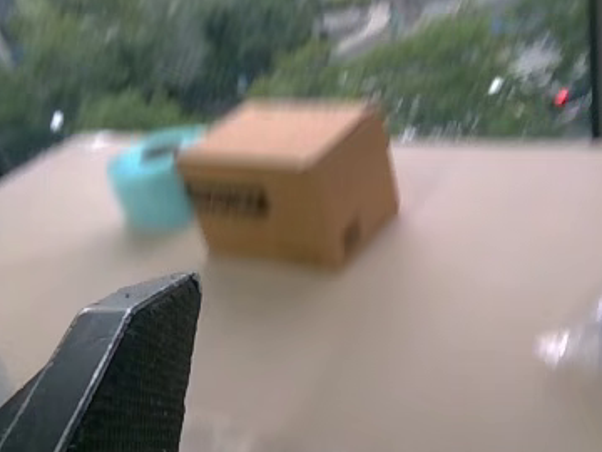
(1) What is the true 3D distance from point (x=156, y=323) to point (x=597, y=136) (m)? Roughly is fine.
Solution: ~0.68 metres.
(2) Is point (x=597, y=136) in front of point (x=158, y=395), as seen from the camera? Reply YES or NO.
Solution: NO.
(3) I'm trying to tell which is farther from the camera, point (x=388, y=158) or point (x=184, y=369).
Solution: Point (x=388, y=158).
(4) Is point (x=156, y=323) or point (x=415, y=250) the nearer one?
Solution: Point (x=156, y=323).
